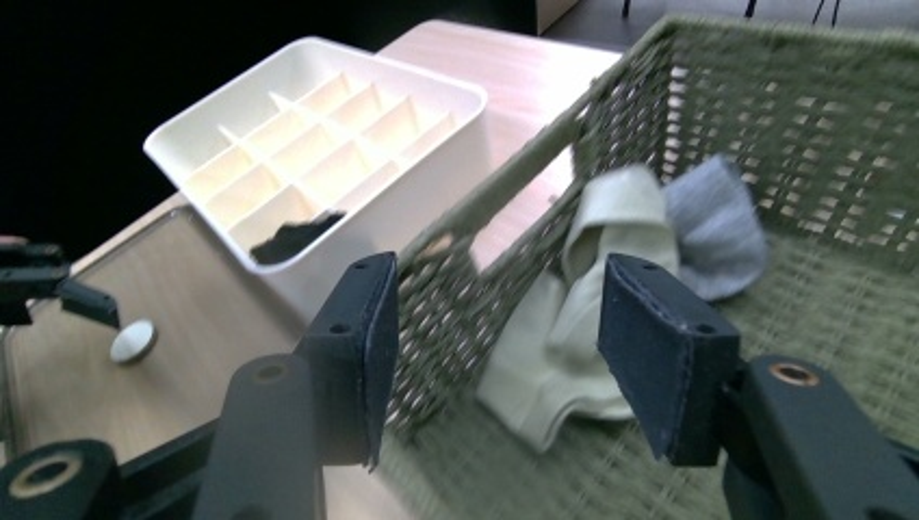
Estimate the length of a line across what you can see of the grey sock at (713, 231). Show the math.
Physical size ~ 6.8 cm
Endpoints: (691, 171), (736, 293)
Size in the image = sqrt((736 - 691)**2 + (293 - 171)**2) = 130 px
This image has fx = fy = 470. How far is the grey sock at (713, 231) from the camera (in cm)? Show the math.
Distance from the camera = focal length * physical size / size in the image = 470 * 6.8 / 130 = 24.6 cm
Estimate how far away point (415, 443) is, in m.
0.256
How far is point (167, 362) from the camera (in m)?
0.350
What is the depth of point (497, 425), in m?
0.249
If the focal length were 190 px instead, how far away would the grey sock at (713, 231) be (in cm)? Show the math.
Distance from the camera = focal length * physical size / size in the image = 190 * 6.8 / 130 = 9.9 cm
